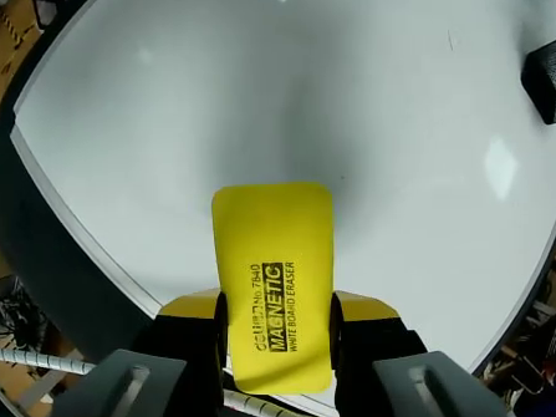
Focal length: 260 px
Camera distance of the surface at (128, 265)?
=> It's roughly 178 mm from the lens.
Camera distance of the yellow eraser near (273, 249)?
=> It's roughly 98 mm from the lens.
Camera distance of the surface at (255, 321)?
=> It's roughly 98 mm from the lens.
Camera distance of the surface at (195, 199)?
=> It's roughly 174 mm from the lens.
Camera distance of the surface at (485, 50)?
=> It's roughly 165 mm from the lens.
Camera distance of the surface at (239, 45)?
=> It's roughly 164 mm from the lens.
